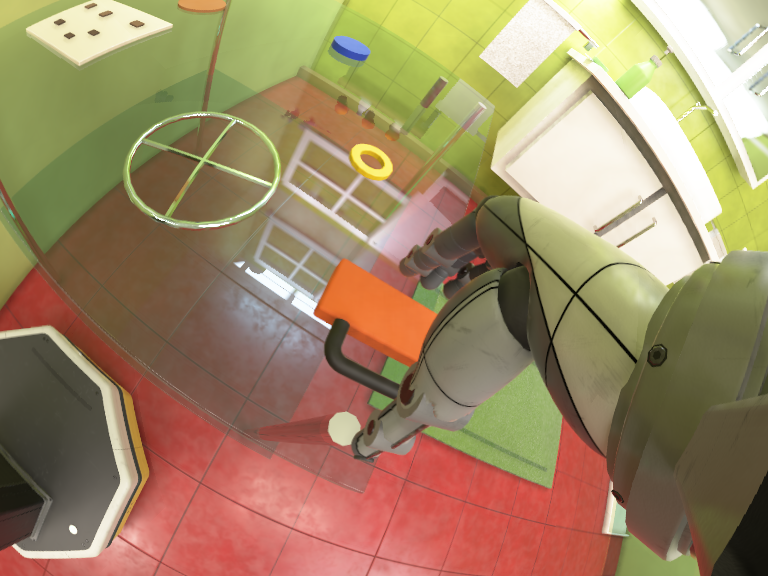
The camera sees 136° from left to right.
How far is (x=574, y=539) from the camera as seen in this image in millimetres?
1201

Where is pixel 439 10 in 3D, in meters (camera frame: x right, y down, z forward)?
(0.295, -1.474, 1.260)

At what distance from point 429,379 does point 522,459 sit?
4.895 ft

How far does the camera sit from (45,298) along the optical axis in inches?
24.45

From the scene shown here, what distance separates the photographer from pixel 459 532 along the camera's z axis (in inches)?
38.35

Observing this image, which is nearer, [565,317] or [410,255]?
[565,317]

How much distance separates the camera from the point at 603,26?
0.98 m

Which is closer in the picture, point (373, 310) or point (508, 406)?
point (373, 310)

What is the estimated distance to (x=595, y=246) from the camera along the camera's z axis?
68 millimetres

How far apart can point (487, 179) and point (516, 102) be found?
0.56 meters

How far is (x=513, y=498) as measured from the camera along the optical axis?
1152 mm

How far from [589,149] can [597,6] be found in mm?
876

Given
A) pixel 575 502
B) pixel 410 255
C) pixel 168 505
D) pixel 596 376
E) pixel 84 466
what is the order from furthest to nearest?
pixel 575 502 → pixel 168 505 → pixel 84 466 → pixel 410 255 → pixel 596 376

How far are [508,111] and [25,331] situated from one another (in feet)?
7.29

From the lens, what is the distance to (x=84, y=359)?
0.49 m

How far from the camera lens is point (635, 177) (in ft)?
3.33

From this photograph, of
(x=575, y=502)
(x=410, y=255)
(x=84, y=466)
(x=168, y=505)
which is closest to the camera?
(x=410, y=255)

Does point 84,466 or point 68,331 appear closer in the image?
point 84,466

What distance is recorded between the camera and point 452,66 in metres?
1.49

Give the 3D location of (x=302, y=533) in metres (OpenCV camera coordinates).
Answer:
(-0.244, 0.734, 0.754)

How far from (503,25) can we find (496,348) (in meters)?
1.87

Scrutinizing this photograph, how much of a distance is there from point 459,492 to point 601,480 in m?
1.28

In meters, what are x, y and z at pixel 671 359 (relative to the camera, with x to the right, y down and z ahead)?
(0.046, 0.011, 0.036)
